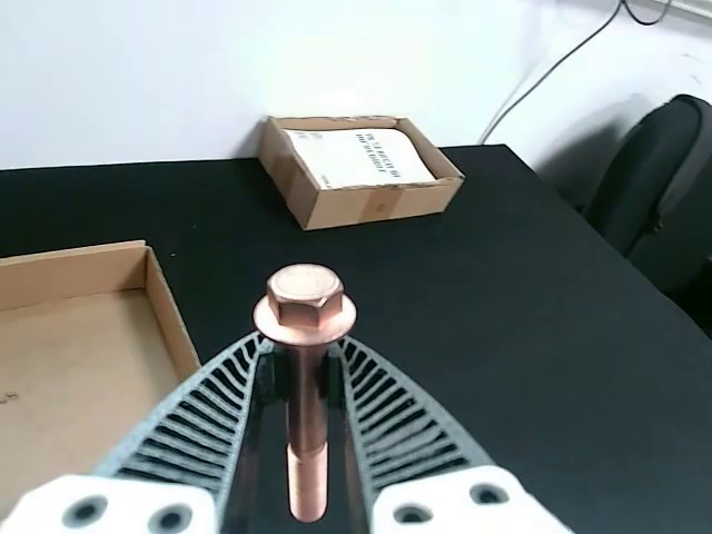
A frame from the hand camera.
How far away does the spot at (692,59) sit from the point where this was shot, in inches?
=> 34.2 in
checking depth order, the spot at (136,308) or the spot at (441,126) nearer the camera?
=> The spot at (136,308)
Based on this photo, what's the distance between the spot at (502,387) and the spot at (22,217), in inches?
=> 16.0 in
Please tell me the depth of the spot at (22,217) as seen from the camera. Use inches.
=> 15.4 in
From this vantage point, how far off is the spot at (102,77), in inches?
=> 16.2 in
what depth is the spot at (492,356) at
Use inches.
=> 17.4 in
